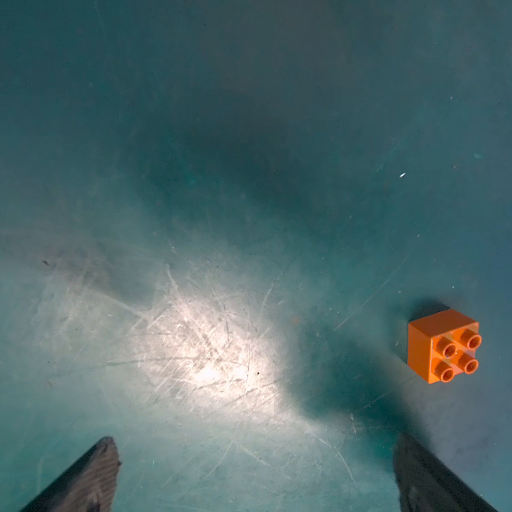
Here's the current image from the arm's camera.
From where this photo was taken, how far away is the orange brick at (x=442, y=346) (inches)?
Approx. 6.3 inches
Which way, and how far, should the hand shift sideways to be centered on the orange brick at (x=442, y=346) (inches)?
Right: 4.1 inches
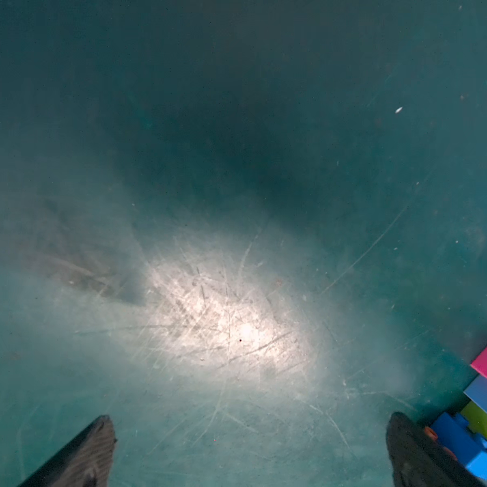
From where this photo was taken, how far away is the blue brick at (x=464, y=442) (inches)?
Approx. 7.6 inches
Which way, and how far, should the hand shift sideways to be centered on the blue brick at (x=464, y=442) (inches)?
Right: 6.0 inches
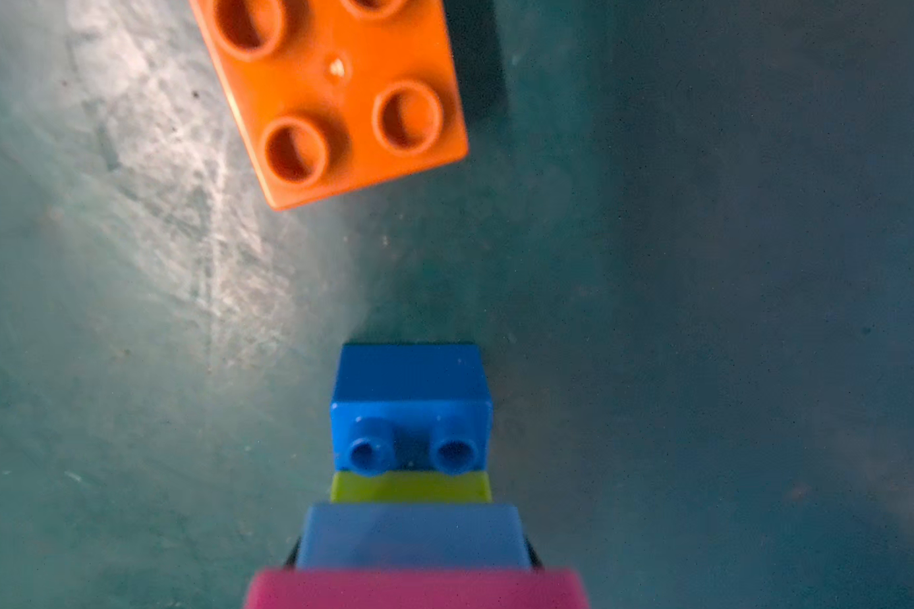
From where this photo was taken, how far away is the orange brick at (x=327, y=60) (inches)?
Approx. 2.5 inches
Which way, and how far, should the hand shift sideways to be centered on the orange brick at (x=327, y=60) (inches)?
Left: 0.6 inches
